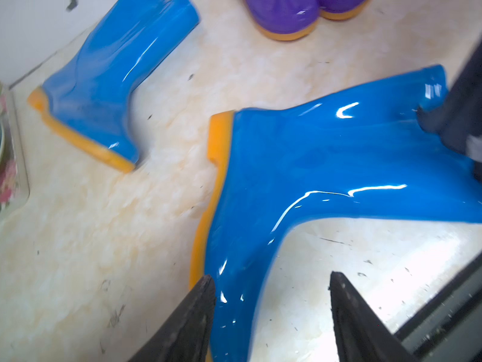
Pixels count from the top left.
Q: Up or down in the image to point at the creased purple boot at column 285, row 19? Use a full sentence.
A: For pointing at the creased purple boot at column 285, row 19, the required shift in the wrist image is up.
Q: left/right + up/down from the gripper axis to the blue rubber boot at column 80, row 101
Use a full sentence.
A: To center the blue rubber boot at column 80, row 101 on the tool axis, the gripper moves 26.1 centimetres left and 4.6 centimetres up.
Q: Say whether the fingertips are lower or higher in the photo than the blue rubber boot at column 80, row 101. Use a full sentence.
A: The fingertips are lower in the photo.
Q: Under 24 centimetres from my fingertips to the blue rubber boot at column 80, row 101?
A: No
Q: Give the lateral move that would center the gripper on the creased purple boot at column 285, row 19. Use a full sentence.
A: Relative to the jaws, the side-to-side position of the creased purple boot at column 285, row 19 is 2.5 centimetres right.
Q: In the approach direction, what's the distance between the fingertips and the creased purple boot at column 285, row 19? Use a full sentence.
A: Along the gripper's pointing direction, the creased purple boot at column 285, row 19 lies ahead of the fingertips by 28.5 centimetres.
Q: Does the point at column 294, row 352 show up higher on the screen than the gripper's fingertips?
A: No.
